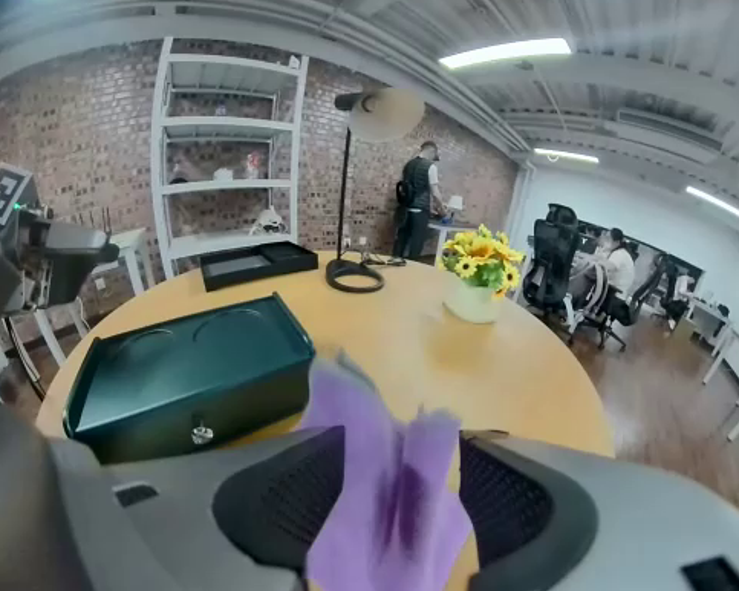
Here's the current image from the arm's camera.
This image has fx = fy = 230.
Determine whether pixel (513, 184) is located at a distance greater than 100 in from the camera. yes
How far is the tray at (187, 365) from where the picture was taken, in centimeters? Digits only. 19.3
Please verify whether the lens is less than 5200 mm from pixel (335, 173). yes
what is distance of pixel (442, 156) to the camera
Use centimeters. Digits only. 340.0
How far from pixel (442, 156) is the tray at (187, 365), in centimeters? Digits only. 418.3
